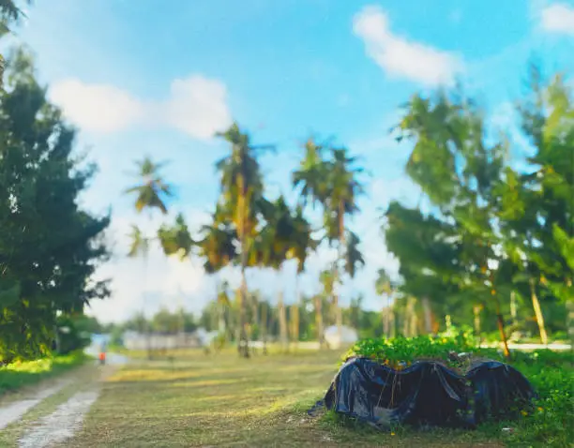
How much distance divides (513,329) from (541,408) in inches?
971

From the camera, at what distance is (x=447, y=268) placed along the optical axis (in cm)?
2906

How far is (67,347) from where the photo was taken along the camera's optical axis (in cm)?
4059

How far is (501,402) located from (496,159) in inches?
604

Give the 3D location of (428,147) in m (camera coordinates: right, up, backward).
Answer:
(6.16, 3.34, -24.94)

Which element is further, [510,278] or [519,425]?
[510,278]

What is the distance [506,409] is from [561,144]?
61.4ft

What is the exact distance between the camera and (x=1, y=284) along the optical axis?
1095 cm

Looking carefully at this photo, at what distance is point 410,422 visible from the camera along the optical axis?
9.73 m

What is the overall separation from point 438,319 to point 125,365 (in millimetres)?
24812

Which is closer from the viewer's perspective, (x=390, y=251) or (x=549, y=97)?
(x=549, y=97)

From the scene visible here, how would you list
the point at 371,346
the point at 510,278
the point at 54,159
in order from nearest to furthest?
the point at 371,346 < the point at 54,159 < the point at 510,278

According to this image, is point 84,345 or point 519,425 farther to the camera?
point 84,345

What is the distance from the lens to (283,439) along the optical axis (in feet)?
31.1

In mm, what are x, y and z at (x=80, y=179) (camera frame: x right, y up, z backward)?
(-7345, 1582, -20297)

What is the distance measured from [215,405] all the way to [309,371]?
11.8 meters

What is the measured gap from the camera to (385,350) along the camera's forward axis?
1076 cm

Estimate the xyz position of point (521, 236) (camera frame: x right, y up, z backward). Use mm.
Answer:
(10434, -565, -25484)

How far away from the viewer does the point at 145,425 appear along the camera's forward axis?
456 inches

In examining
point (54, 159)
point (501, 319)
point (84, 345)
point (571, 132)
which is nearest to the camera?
point (54, 159)

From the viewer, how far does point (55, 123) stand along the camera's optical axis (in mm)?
20719

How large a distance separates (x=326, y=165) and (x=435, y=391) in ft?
134

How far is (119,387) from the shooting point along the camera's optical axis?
70.3 feet
